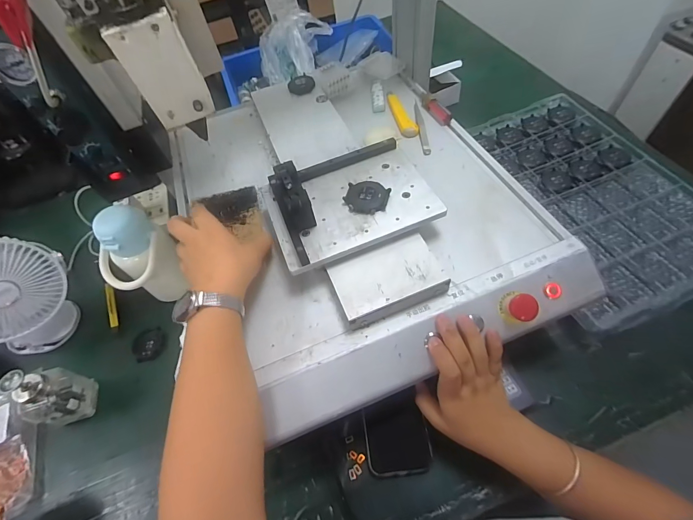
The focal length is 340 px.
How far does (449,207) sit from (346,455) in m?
0.351

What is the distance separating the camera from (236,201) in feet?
1.590

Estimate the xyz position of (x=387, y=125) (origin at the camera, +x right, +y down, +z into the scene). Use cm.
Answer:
(6.7, -22.1, 55.8)

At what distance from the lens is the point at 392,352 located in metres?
0.367

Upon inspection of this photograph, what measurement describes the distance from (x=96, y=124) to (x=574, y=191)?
2.506 ft

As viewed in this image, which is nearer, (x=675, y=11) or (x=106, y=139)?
(x=106, y=139)

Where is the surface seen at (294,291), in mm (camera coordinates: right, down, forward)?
(-62, 38, 408)

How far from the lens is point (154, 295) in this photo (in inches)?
22.35

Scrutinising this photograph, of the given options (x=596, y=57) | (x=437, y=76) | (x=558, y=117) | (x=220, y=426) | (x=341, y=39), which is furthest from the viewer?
(x=596, y=57)

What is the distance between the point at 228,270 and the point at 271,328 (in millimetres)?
80

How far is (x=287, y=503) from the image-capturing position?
1.362 ft

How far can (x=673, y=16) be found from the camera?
0.915 meters

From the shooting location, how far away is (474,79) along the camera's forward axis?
97.9 centimetres

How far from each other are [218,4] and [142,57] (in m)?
0.655

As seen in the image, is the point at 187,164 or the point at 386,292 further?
the point at 187,164

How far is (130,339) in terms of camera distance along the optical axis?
0.557 meters

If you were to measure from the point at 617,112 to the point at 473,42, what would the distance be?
0.596 m

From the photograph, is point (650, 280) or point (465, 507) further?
point (650, 280)

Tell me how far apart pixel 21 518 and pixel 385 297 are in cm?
53.7

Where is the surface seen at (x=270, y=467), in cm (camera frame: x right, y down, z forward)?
(-9.8, 26.7, 43.9)

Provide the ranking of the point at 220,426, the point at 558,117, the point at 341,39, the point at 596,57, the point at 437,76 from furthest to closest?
the point at 596,57 > the point at 341,39 > the point at 437,76 > the point at 558,117 > the point at 220,426

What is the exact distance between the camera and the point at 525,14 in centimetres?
125.1

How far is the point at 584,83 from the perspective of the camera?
119.1cm
